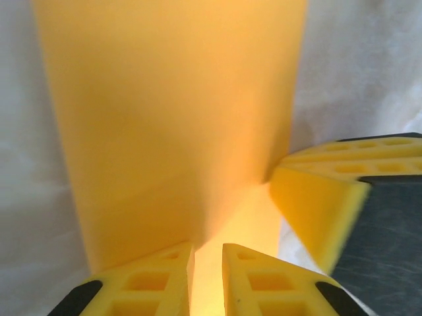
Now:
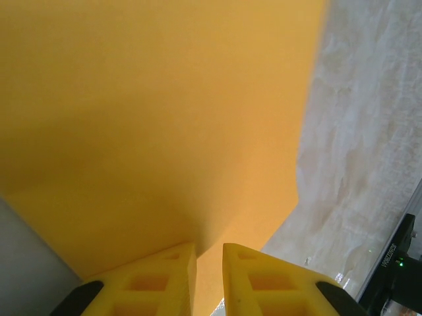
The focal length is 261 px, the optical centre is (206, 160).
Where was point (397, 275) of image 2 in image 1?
out of view
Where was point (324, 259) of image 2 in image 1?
out of view
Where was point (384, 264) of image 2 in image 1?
out of view
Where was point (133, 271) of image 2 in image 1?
on the gripper
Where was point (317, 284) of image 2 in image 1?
on the gripper
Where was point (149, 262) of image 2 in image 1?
on the gripper
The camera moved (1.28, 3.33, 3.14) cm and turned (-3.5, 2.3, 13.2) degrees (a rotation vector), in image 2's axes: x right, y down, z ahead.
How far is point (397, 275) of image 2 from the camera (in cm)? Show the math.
Match in image 1: out of view, so can't triangulate
Depth ≈ 31.1 cm
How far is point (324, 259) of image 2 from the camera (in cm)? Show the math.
Match in image 1: out of view, so can't triangulate
Depth ≈ 19.0 cm
